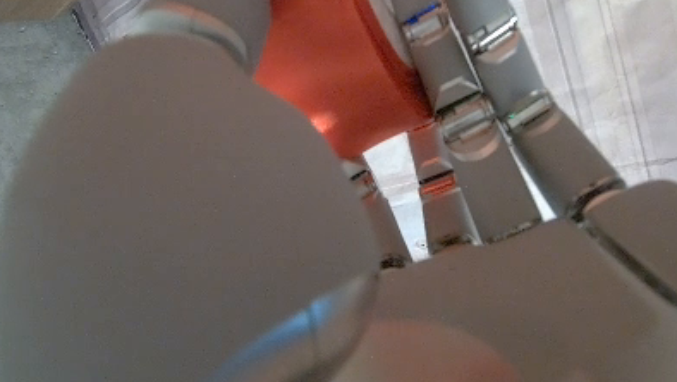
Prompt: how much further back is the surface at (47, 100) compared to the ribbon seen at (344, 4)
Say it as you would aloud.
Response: Seventy-two centimetres.

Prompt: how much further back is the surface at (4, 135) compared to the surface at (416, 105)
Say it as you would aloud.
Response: Sixty-six centimetres.

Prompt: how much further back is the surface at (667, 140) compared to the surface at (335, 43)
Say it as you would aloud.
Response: Twenty-five centimetres.

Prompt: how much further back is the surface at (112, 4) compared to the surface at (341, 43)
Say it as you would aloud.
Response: Sixty-five centimetres.

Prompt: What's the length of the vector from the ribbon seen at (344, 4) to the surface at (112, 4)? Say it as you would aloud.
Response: Eighty-three centimetres.

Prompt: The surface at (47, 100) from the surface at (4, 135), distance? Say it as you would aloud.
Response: Ten centimetres.

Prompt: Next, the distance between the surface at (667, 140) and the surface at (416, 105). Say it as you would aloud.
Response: Forty centimetres.

